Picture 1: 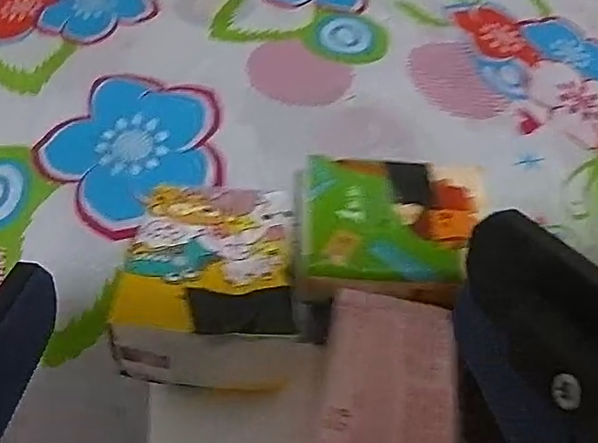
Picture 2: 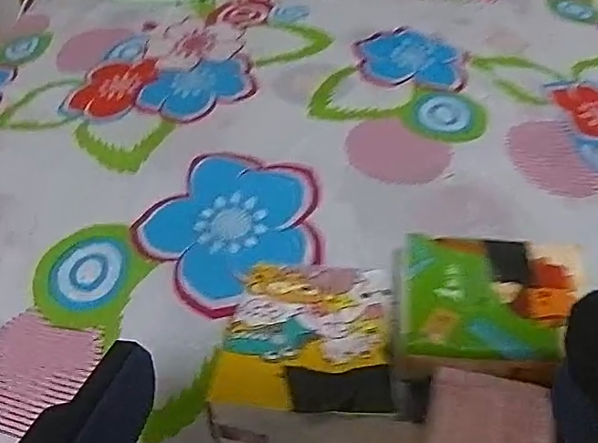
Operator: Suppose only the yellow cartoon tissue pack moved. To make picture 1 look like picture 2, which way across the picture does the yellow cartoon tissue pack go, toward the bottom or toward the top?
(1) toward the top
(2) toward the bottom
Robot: (2) toward the bottom
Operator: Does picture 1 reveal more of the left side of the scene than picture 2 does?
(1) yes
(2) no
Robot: (2) no
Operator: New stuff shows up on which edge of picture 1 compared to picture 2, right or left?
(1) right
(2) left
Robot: (1) right
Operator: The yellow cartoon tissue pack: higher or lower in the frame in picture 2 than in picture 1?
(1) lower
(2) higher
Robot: (1) lower
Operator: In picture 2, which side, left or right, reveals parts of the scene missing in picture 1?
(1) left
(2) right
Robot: (1) left
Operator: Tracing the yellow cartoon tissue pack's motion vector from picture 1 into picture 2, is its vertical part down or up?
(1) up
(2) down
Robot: (2) down
